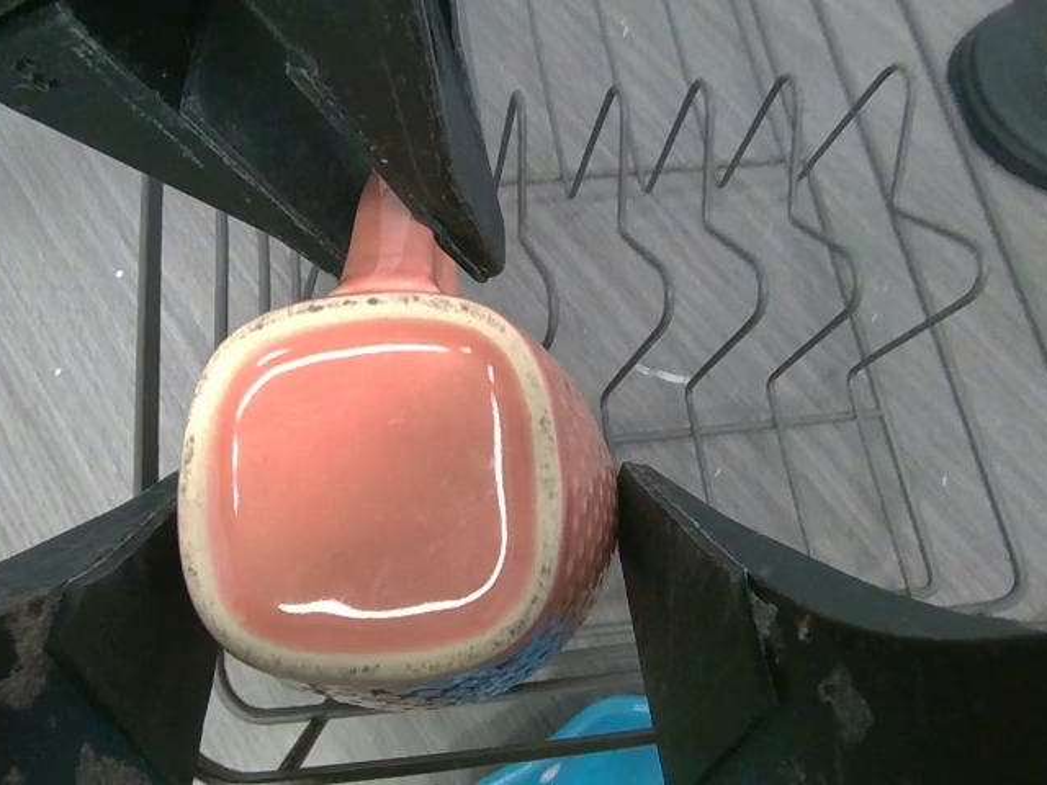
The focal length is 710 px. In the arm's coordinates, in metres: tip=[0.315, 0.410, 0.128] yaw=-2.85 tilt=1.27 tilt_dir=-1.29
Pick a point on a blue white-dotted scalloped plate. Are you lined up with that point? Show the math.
Blue white-dotted scalloped plate: at (625, 712)
Where the gripper would land, going straight down: (429, 474)
Offset right in the image ≈ 0.065 m
Offset up in the image ≈ -0.050 m
Image right, in the arm's axes = (cos(yaw), sin(yaw)) = (cos(-2.85), sin(-2.85)) = (-0.958, -0.287)
Image up, in the arm's axes = (-sin(yaw), cos(yaw)) = (0.287, -0.958)
Move = offset right × image right + offset up × image up = 0.065 × (-0.958, -0.287) + (-0.050) × (0.287, -0.958) = (-0.077, 0.029) m
Goal = tip + move = (0.315, 0.410) + (-0.077, 0.029) = (0.238, 0.439) m
Distance to move = √((-0.077)² + 0.029²) = 0.082 m
Lined up (within 0.02 m)? 0.082 ≥ 0.02, so no
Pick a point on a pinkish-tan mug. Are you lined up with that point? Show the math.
Pinkish-tan mug: at (398, 465)
Where the gripper would land, going straight down: (429, 474)
Offset right in the image ≈ -0.005 m
Offset up in the image ≈ -0.016 m
Image right, in the arm's axes = (cos(yaw), sin(yaw)) = (cos(-2.85), sin(-2.85)) = (-0.958, -0.287)
Image up, in the arm's axes = (-sin(yaw), cos(yaw)) = (0.287, -0.958)
Move = offset right × image right + offset up × image up = -0.005 × (-0.958, -0.287) + (-0.016) × (0.287, -0.958) = (0.000, 0.017) m
Goal = tip + move = (0.315, 0.410) + (0.000, 0.017) = (0.315, 0.427) m
Distance to move = √(0.000² + 0.017²) = 0.017 m
Lined up (within 0.02 m)? 0.017 < 0.02, so yes
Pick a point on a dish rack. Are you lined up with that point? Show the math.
Dish rack: at (861, 421)
Where the gripper would land, going straight down: (429, 474)
Offset right in the image ≈ 0.171 m
Offset up in the image ≈ 0.053 m
Image right, in the arm's axes = (cos(yaw), sin(yaw)) = (cos(-2.85), sin(-2.85)) = (-0.958, -0.287)
Image up, in the arm's axes = (-sin(yaw), cos(yaw)) = (0.287, -0.958)
Move = offset right × image right + offset up × image up = 0.171 × (-0.958, -0.287) + 0.053 × (0.287, -0.958) = (-0.149, -0.100) m
Goal = tip + move = (0.315, 0.410) + (-0.149, -0.100) = (0.166, 0.310) m
Distance to move = √((-0.149)² + (-0.100)²) = 0.179 m
Lined up (within 0.02 m)? 0.179 ≥ 0.02, so no
